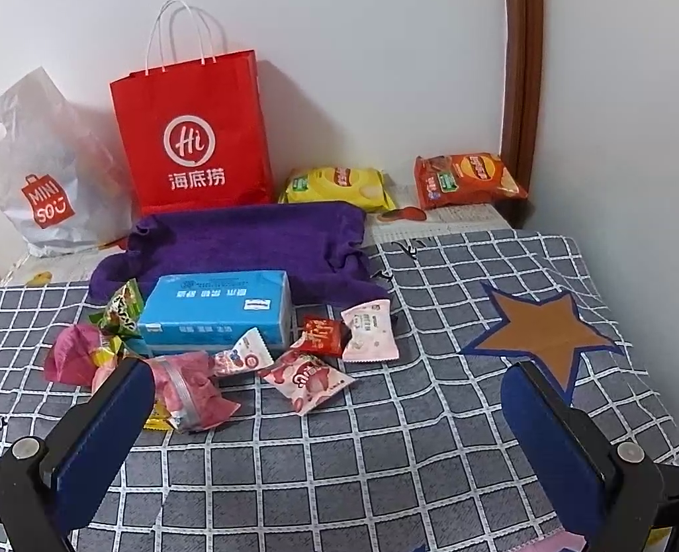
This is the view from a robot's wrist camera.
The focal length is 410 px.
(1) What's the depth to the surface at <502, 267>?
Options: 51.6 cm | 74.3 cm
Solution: 51.6 cm
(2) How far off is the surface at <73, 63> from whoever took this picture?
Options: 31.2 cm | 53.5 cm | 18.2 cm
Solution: 53.5 cm
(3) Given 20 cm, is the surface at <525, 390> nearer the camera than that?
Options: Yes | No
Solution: Yes
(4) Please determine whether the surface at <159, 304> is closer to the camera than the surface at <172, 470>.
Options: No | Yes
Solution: No
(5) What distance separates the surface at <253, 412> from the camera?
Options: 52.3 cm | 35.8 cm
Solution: 35.8 cm
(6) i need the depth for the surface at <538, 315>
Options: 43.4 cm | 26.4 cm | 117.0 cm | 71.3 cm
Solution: 43.4 cm
